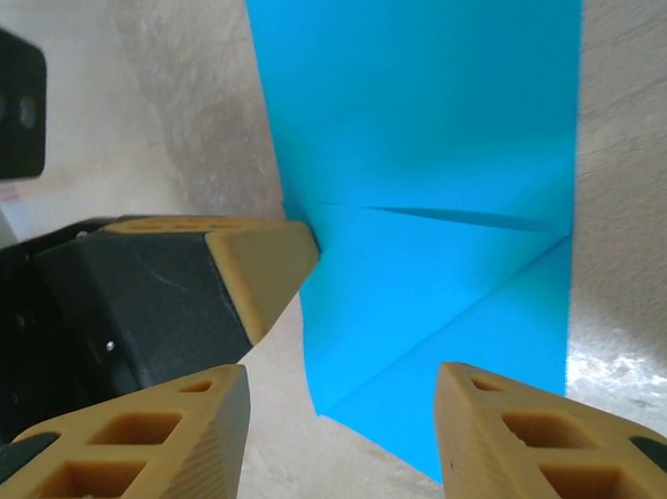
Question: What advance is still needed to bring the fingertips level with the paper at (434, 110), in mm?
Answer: 40 millimetres.

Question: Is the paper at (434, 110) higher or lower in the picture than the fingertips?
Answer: Higher.

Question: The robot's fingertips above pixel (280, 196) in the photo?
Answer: No.

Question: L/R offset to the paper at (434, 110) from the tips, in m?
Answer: Right: 0.022 metres.

